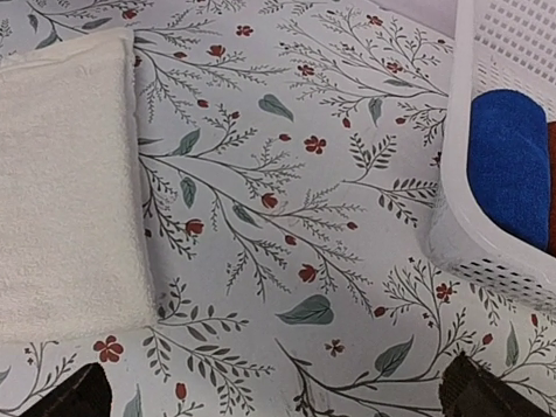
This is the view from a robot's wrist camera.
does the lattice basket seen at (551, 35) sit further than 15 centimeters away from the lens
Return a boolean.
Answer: true
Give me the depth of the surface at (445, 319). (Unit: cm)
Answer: 24.4 centimeters
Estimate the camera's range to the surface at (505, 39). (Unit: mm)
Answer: 362 millimeters
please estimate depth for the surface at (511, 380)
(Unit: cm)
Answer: 22.8 centimeters
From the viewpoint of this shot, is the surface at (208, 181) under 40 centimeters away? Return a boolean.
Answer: true
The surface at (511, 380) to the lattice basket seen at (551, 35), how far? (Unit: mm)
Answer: 353 millimeters
